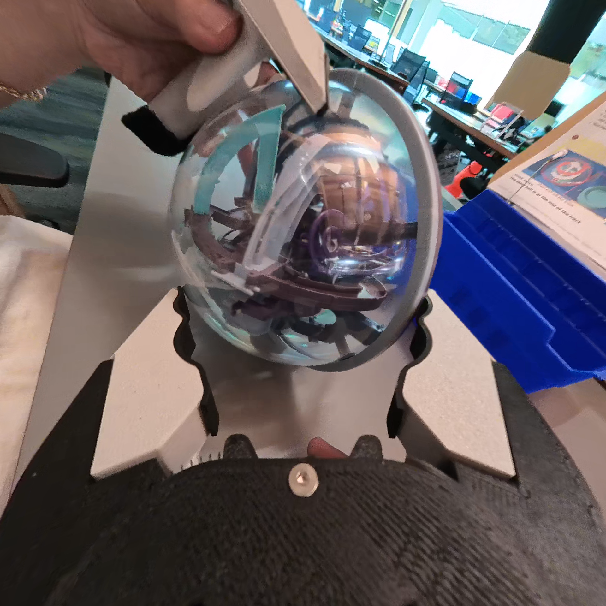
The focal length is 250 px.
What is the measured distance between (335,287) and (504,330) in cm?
17.9

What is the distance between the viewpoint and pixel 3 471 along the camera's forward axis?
0.476ft

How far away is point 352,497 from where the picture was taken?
47 mm

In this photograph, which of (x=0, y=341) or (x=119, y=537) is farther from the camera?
(x=0, y=341)

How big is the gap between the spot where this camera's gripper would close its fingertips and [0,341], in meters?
0.222

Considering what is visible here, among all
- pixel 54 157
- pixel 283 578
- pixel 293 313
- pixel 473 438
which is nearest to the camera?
pixel 283 578

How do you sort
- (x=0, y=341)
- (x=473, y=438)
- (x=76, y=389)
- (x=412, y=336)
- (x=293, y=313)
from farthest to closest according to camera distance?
(x=412, y=336), (x=0, y=341), (x=76, y=389), (x=293, y=313), (x=473, y=438)

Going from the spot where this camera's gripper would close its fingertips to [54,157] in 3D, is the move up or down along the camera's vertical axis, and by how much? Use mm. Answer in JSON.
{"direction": "up", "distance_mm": 170}

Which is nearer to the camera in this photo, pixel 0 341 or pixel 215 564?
pixel 215 564

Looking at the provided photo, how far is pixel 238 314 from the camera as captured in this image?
0.119 meters

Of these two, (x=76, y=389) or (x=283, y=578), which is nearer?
(x=283, y=578)

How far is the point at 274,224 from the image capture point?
0.103 metres

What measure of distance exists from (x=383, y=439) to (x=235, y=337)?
143 millimetres

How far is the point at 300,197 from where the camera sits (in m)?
0.101

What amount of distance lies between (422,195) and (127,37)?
0.186 meters

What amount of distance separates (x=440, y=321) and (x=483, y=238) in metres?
0.392

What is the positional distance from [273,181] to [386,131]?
1.88 inches

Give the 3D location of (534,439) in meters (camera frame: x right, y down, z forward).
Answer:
(0.055, 0.032, 0.060)

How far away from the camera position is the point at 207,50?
0.360 ft

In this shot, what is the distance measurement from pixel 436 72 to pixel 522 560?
6.534 m

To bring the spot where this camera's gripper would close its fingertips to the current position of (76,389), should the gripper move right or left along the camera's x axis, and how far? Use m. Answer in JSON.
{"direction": "left", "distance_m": 0.131}

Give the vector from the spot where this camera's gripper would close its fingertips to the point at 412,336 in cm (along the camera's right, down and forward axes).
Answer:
(12.0, 5.1, 12.6)

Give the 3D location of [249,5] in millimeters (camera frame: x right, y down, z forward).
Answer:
(-19, -106, 91)

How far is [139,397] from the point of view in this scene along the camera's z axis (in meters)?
0.069

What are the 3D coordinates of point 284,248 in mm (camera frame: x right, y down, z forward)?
(-8, -22, 105)

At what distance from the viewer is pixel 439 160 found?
7.811 ft

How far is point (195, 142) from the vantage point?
4.58 inches
